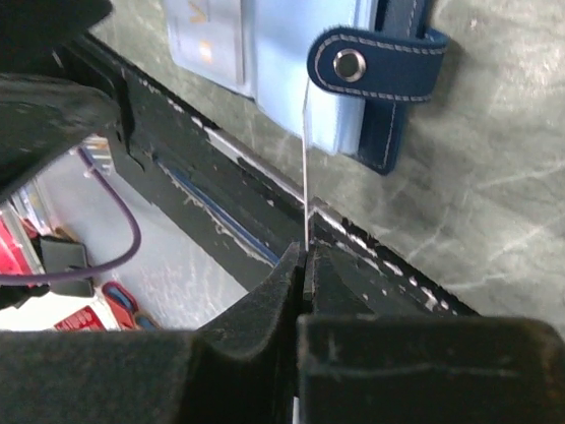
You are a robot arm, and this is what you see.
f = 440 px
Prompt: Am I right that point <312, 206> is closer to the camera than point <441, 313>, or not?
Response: no

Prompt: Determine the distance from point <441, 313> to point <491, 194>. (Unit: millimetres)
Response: ~70 mm

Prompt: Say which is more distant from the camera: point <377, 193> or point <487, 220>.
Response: Point <377, 193> sits farther back.

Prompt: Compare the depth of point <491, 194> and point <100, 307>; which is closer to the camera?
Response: Looks like point <491, 194>.

